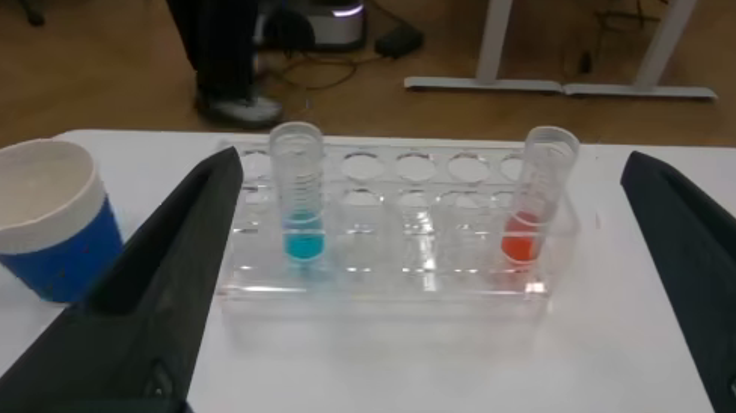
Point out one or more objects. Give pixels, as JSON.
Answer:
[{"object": "paper cup", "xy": [30, 217]}]

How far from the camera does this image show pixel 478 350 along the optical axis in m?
0.314

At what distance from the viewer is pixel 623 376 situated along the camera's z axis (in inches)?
11.88

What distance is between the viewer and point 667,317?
0.329 m

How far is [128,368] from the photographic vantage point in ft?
0.267

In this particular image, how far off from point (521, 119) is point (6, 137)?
1680 millimetres

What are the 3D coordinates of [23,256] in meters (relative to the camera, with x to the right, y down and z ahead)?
(-0.194, 0.028, 0.285)

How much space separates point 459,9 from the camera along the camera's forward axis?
223.9 centimetres

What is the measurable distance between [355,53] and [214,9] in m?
0.665

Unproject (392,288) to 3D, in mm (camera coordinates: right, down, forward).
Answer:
(18, 57, 345)

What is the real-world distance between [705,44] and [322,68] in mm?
1703

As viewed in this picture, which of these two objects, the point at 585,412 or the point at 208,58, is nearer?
the point at 585,412

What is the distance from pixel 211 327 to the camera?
0.326 metres

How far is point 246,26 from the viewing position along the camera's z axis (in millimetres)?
1474

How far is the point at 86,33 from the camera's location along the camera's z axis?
6.708 ft

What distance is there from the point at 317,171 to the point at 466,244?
137mm

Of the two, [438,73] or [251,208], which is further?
[438,73]

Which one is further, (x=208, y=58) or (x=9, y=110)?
(x=9, y=110)
